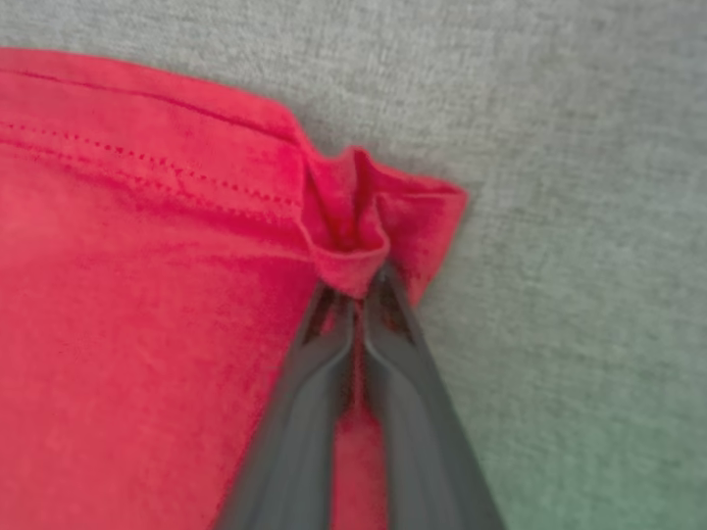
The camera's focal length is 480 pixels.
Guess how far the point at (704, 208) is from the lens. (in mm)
90 millimeters

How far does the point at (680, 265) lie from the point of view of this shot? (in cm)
9.1 centimeters

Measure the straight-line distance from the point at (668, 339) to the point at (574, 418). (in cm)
2.4 centimeters

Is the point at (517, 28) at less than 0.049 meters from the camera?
no

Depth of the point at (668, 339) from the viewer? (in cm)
9.2 centimeters

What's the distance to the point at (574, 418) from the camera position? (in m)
0.093 meters

